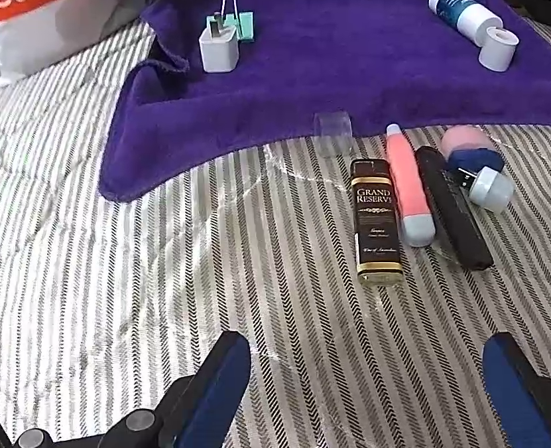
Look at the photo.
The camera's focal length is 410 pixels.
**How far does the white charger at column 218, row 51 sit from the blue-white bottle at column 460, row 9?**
~219 mm

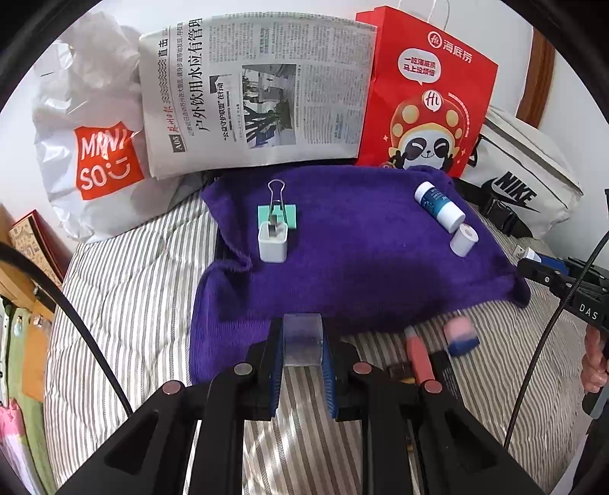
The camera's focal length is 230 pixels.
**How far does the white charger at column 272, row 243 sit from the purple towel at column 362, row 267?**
~91 mm

